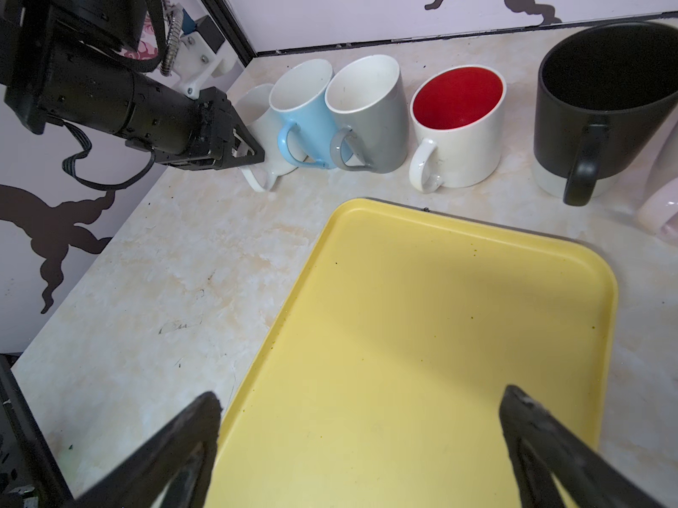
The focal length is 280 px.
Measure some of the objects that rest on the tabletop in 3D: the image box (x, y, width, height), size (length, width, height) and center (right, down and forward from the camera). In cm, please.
- white mug: [409, 65, 97, 128], [11.0, 8.3, 8.1], [12.1, -10.6, 27.8] cm

